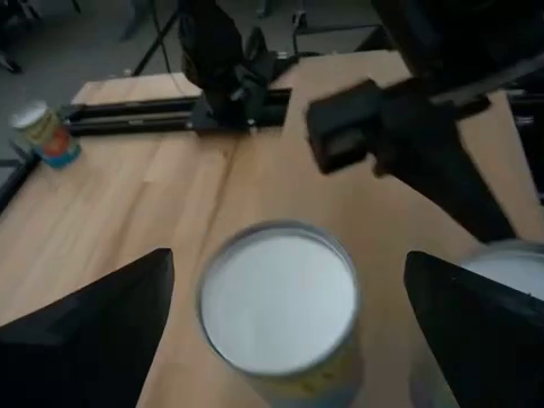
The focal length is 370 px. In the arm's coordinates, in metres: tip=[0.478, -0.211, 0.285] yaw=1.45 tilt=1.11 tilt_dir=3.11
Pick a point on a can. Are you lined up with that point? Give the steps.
Can: at (278, 290)
Spot straight below the gripper: (310, 329)
Error right in the picture ≈ -0.012 m
Error up in the picture ≈ 0.018 m
Picture right, in the arm's axes = (cos(yaw), sin(yaw)) = (cos(1.45), sin(1.45)) = (0.121, 0.993)
Picture up, in the arm's axes = (-sin(yaw), cos(yaw)) = (-0.993, 0.121)
Move = error right × picture right + error up × picture up = -0.012 × (0.121, 0.993) + 0.018 × (-0.993, 0.121) = (-0.019, -0.010) m
Target = tip + move = (0.478, -0.211) + (-0.019, -0.010) = (0.459, -0.221) m
Distance to move = √((-0.019)² + (-0.010)²) = 0.021 m
Lined up (within 0.02 m)? 0.021 ≥ 0.02, so no
